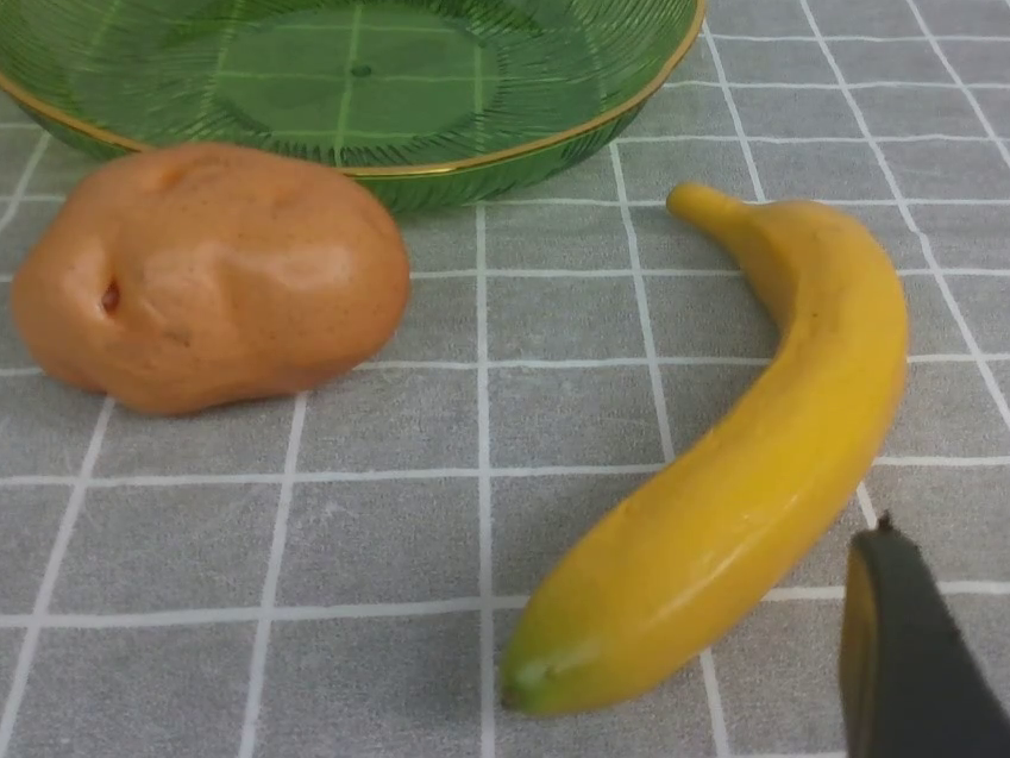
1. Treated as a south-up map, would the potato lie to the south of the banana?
yes
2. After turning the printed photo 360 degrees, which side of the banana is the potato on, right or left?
left
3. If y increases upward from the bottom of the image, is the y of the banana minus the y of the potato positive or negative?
negative
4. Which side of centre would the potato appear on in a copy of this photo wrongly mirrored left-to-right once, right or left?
right
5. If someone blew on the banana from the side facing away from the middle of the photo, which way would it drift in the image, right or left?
left
